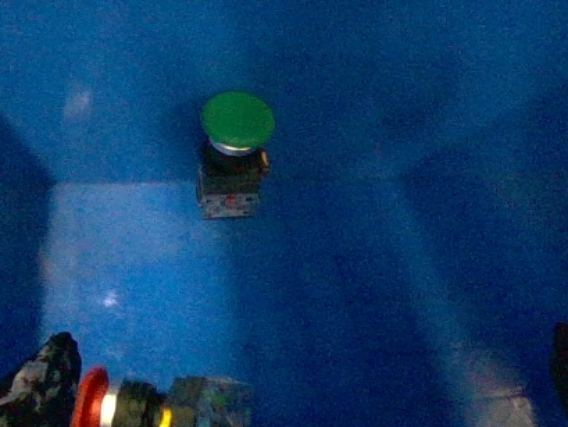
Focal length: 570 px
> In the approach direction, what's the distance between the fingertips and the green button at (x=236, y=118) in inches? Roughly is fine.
about 8 inches
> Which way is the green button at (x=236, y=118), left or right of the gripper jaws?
left
